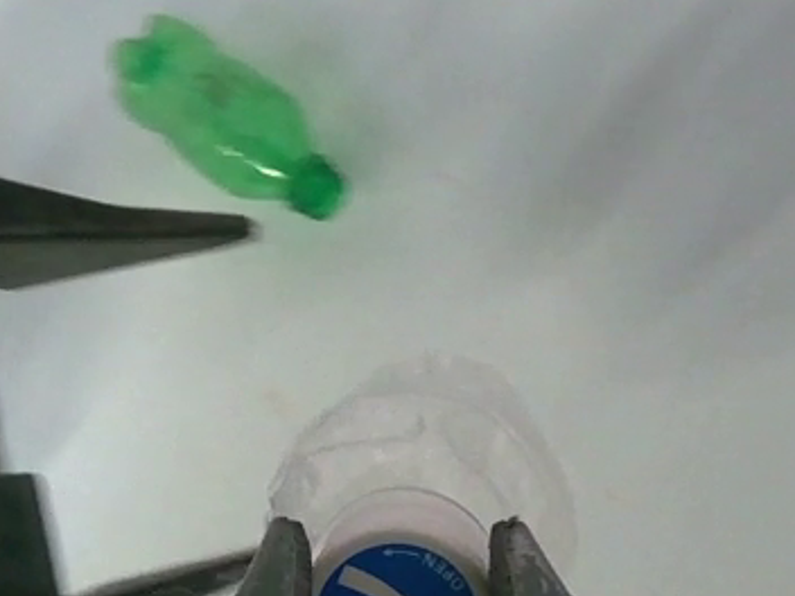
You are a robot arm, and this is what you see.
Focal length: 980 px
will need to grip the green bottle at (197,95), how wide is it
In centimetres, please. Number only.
6
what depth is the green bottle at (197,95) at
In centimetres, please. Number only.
49
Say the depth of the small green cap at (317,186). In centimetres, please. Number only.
48
